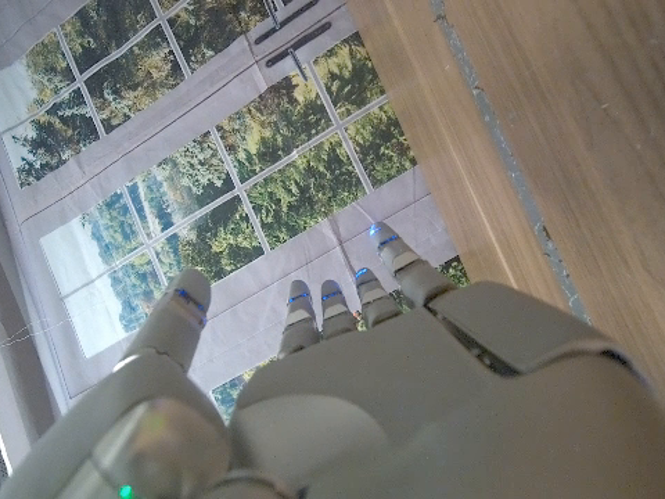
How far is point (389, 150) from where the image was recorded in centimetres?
50.9

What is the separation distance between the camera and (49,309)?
573 mm

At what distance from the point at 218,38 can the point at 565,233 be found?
59.5cm

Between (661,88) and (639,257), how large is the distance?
7.9cm

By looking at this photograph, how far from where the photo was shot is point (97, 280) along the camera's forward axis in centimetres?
56.4

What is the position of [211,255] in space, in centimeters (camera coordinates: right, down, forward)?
(-21.1, 1.0, 53.8)

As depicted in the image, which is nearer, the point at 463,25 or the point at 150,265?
the point at 463,25

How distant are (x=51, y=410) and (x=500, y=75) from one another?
31.99 inches

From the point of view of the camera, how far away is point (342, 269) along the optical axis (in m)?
0.509

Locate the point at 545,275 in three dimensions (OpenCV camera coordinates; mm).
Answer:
(174, 20, 256)

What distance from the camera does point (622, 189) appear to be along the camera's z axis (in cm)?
15.2

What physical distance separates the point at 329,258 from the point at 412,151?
0.673ft

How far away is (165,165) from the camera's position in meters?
0.557

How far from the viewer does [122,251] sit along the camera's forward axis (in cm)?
56.1

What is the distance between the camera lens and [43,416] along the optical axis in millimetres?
555

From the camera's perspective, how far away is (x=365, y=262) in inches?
19.93

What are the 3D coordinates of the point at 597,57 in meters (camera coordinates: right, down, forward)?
(0.115, -0.076, 0.137)

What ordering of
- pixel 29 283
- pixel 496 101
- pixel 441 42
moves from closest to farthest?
pixel 496 101 → pixel 441 42 → pixel 29 283

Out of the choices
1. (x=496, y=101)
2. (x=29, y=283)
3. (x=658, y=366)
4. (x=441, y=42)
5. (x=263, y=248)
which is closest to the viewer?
(x=658, y=366)

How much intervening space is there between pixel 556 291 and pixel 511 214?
0.067 metres

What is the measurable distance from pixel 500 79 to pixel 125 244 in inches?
23.99

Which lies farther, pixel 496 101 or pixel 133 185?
pixel 133 185

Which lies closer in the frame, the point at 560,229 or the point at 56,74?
the point at 560,229
